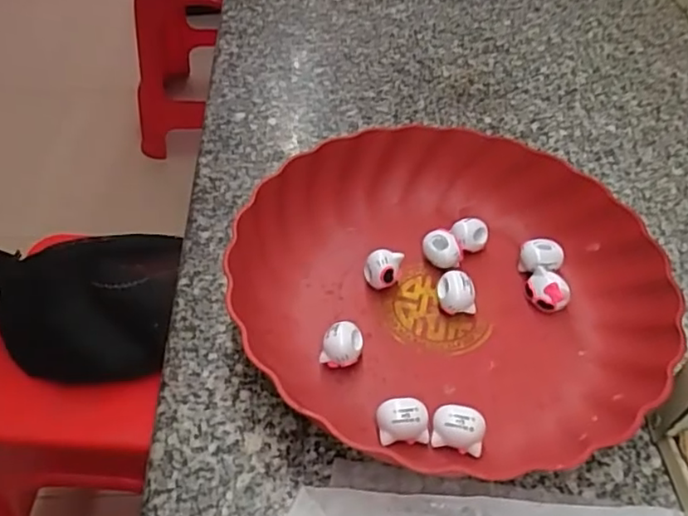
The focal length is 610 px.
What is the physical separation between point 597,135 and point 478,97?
0.347 feet

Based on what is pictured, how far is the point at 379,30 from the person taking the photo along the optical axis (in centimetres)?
63.6

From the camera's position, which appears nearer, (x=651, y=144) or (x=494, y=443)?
(x=494, y=443)

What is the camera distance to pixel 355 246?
0.417 metres

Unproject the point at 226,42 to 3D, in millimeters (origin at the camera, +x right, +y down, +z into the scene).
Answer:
(-117, -214, 601)

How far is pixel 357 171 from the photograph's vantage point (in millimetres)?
425

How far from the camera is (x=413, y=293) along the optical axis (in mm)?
387

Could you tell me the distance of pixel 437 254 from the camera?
394 mm

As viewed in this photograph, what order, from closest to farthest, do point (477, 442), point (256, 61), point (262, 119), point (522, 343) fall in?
1. point (477, 442)
2. point (522, 343)
3. point (262, 119)
4. point (256, 61)

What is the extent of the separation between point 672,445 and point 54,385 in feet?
1.828

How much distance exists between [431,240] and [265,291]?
0.367 ft

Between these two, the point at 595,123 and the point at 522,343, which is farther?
the point at 595,123

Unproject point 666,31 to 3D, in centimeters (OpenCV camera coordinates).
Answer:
(34.0, -23.9, 66.2)

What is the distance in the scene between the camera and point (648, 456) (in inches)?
12.81

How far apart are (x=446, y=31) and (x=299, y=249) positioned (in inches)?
14.43

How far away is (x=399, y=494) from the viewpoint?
0.299m

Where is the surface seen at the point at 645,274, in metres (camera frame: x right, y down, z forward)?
(0.174, 0.009, 0.363)

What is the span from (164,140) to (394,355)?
1.572 m

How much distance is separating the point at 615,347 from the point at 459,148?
16.7cm

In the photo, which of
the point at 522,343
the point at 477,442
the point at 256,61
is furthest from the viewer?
the point at 256,61

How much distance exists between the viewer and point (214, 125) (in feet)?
1.663

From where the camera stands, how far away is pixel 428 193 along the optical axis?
17.47 inches

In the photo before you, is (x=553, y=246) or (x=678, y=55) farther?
(x=678, y=55)
